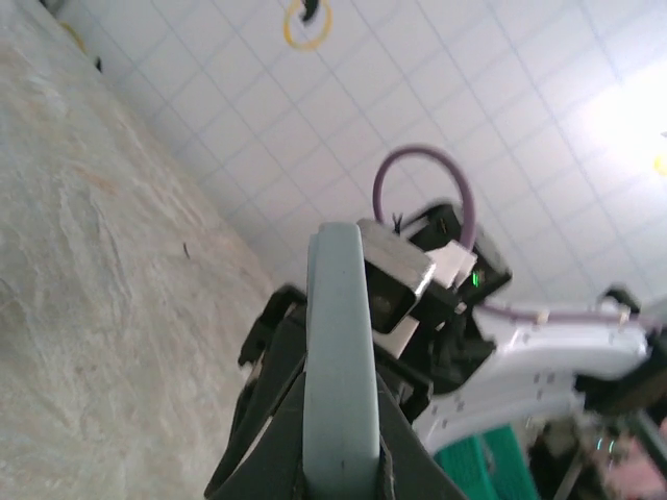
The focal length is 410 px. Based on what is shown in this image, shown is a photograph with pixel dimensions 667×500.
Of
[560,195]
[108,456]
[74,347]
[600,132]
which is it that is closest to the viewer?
[108,456]

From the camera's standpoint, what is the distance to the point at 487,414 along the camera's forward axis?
17.93 inches

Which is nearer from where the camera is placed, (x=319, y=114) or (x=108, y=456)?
(x=108, y=456)

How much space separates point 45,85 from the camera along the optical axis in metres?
0.518

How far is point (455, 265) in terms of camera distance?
196mm

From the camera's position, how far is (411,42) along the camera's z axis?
0.620 metres

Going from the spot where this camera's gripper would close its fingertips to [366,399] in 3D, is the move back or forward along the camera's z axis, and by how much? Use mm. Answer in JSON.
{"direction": "back", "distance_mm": 36}

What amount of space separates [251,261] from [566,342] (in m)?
0.483

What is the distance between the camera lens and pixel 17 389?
1.039ft

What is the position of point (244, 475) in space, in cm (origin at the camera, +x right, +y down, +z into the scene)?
(-1.2, 3.1, 5.5)

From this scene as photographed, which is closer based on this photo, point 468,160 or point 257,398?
point 257,398

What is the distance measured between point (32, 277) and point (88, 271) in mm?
55

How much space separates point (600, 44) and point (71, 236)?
74.4 cm

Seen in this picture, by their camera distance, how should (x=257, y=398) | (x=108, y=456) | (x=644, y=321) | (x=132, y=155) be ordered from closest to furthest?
1. (x=257, y=398)
2. (x=108, y=456)
3. (x=644, y=321)
4. (x=132, y=155)

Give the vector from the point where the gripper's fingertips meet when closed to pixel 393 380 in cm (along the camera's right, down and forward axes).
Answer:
(3.1, 3.5, 12.0)

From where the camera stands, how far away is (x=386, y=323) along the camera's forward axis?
0.627 ft

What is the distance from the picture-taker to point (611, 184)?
0.665 meters

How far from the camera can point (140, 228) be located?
20.49 inches

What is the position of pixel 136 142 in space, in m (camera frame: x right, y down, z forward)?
(-0.295, -0.165, 0.610)

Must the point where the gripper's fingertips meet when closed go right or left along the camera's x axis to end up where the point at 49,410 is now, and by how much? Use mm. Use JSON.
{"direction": "left", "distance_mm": 230}

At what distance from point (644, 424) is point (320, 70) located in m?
0.678

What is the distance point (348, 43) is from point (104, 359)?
54.9 centimetres

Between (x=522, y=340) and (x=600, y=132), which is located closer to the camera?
(x=522, y=340)

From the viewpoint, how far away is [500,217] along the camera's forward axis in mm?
710

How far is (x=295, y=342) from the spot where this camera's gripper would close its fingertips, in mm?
106

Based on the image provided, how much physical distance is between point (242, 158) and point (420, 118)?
31.4cm

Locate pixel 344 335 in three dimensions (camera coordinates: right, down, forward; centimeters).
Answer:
(0.2, 1.4, 6.7)
